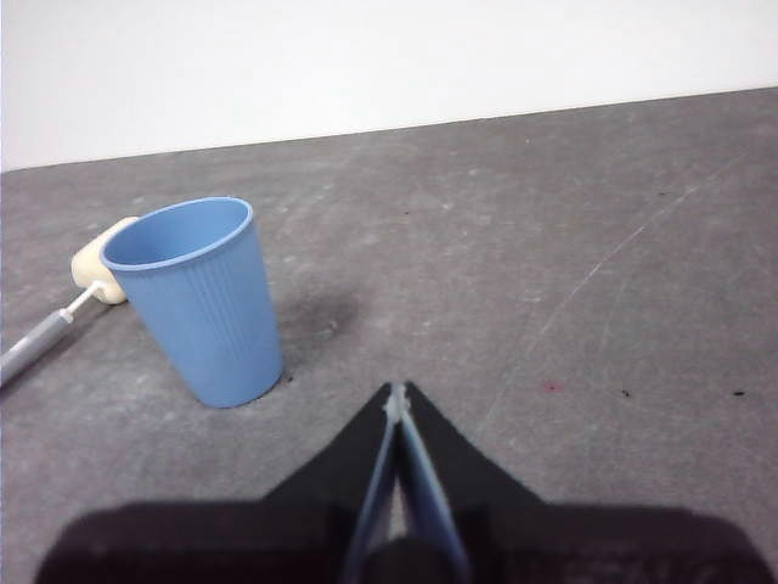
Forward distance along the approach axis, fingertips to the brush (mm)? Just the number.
268
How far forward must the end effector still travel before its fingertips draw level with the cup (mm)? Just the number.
142
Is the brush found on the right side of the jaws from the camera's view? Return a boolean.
False
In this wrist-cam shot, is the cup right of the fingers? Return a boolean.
False
